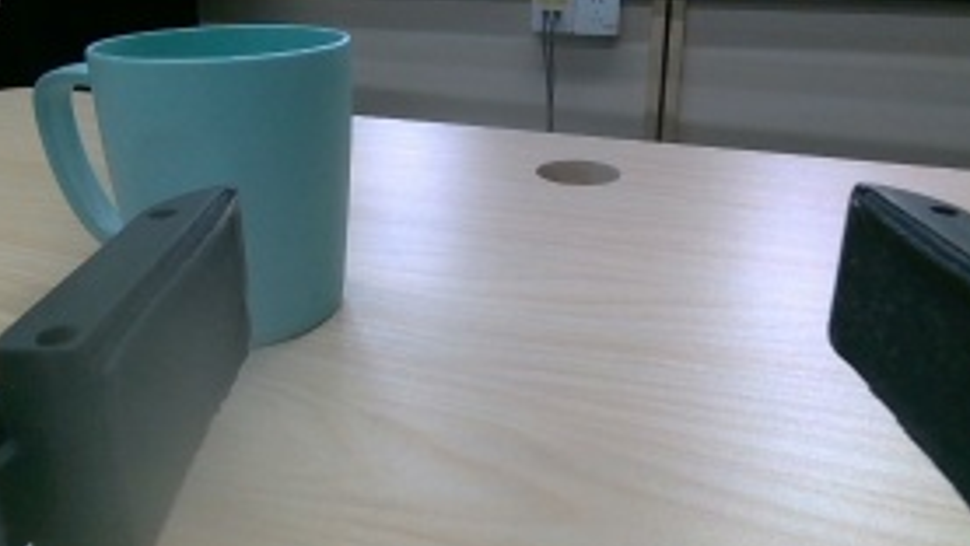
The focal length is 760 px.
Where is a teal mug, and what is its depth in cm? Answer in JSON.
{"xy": [222, 99], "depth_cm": 22.4}
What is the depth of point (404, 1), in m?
1.549
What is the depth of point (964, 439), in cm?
7.5
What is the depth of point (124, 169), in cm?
24.1
